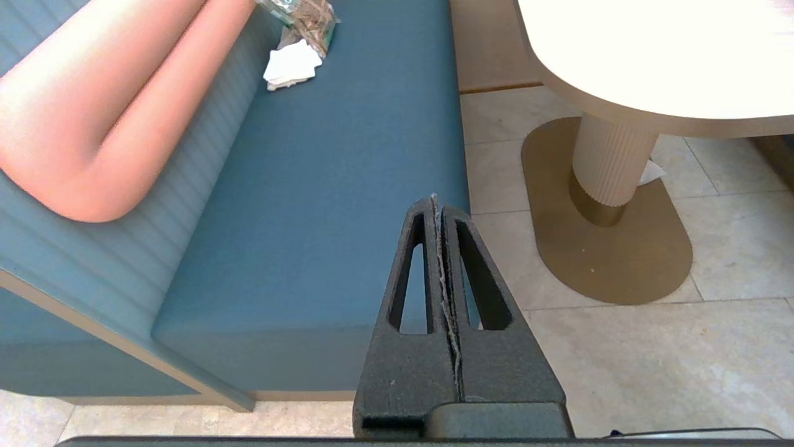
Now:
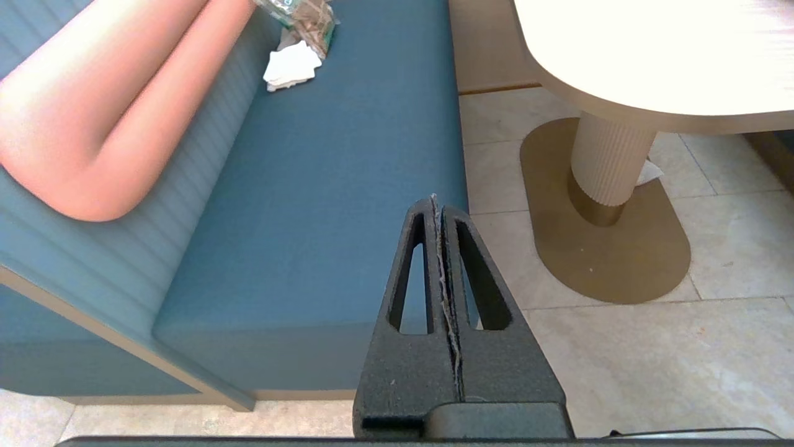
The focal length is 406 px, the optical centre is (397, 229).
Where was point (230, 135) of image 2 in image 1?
[230, 134]
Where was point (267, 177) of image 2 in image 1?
[267, 177]
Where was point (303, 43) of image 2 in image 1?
[303, 42]
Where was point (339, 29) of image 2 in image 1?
[340, 28]
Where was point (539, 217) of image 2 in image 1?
[541, 217]
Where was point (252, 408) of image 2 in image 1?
[251, 409]
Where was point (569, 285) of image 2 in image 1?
[570, 286]
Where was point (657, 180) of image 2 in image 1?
[659, 180]
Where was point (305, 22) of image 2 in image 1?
[305, 20]
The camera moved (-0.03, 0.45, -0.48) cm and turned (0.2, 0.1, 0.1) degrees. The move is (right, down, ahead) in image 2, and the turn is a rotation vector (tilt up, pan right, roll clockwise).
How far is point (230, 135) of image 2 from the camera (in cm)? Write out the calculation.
Same point in image 1: (230, 134)
Lens distortion: small
With the camera's turn undone = (230, 134) rotated by (-0.2, -0.1, -0.1) degrees = (229, 136)
Shift in x = 229 - 230 = -1 px, too small to triangulate
Estimated depth ≈ 96.9 cm
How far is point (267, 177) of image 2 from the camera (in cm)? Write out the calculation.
Same point in image 1: (267, 177)
Lens distortion: small
With the camera's turn undone = (267, 177) rotated by (-0.2, -0.1, -0.1) degrees = (266, 179)
Shift in y = 179 - 177 = 2 px, too small to triangulate
Estimated depth ≈ 86.6 cm
